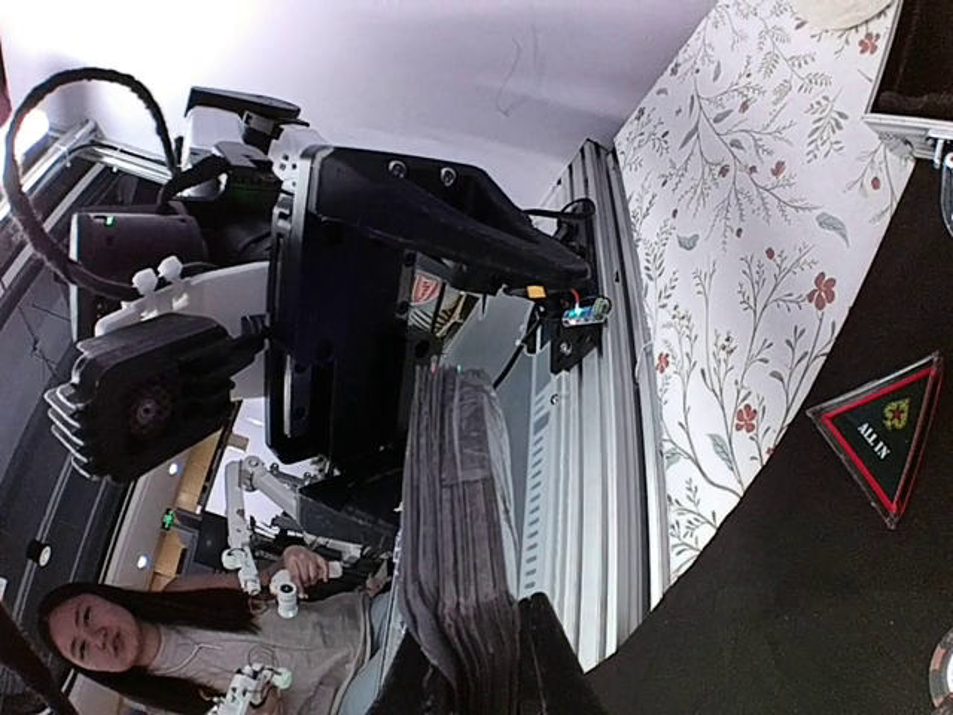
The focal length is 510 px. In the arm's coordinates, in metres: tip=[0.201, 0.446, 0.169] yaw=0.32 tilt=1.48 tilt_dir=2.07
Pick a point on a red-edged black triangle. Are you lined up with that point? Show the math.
Red-edged black triangle: pixel (874, 425)
Spot straight below the gripper: (854, 635)
Offset right in the image ≈ 0.051 m
Offset up in the image ≈ 0.067 m
Image right, in the arm's axes = (cos(yaw), sin(yaw)) = (cos(0.32), sin(0.32)) = (0.949, 0.315)
Image up, in the arm's axes = (-sin(yaw), cos(yaw)) = (-0.315, 0.949)
Move = offset right × image right + offset up × image up = 0.051 × (0.949, 0.315) + 0.067 × (-0.315, 0.949) = (0.027, 0.080) m
New position = tip + move = (0.201, 0.446) + (0.027, 0.080) = (0.228, 0.526) m
Distance to move = √(0.027² + 0.080²) = 0.084 m
Lined up (within 0.02 m)? 0.084 ≥ 0.02, so no
